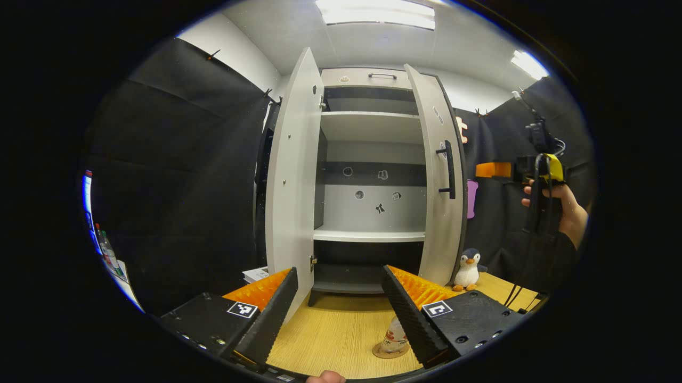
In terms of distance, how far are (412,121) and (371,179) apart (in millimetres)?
332

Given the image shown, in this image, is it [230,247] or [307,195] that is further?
[230,247]

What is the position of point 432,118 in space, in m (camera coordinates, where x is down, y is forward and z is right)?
(-0.204, 0.328, 0.222)

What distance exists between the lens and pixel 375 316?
450 millimetres

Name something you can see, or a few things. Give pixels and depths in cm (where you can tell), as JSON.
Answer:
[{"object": "round brown coaster", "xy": [389, 351]}, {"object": "black bar handle", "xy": [451, 170]}, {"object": "small plush penguin", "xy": [468, 270], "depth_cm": 48.8}, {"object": "tall white cabinet", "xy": [373, 159], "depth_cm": 74.1}]

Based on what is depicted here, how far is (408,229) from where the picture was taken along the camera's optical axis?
27.96 inches

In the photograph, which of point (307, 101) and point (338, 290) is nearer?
point (307, 101)

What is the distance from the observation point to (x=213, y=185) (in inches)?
27.89

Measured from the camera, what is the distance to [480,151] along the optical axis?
908mm

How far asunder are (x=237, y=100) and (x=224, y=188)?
64.6 cm

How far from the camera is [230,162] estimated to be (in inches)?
32.26

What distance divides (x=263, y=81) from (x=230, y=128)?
1.50 m

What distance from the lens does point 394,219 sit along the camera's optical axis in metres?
0.72

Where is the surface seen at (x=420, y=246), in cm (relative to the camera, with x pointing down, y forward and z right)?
(27.2, 68.6, 36.9)

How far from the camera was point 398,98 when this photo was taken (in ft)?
1.87

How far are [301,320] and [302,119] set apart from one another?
2.223ft

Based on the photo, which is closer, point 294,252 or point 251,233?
point 294,252

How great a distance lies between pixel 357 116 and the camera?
0.53 m
